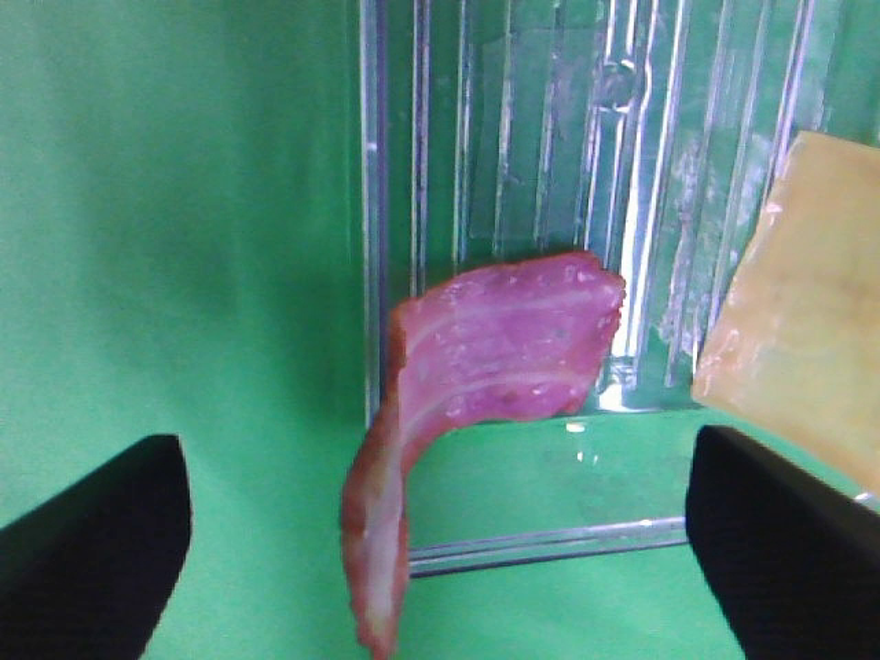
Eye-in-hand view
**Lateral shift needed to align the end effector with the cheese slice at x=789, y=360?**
0.097 meters right.

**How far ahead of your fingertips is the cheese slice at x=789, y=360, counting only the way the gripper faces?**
0.065 meters.

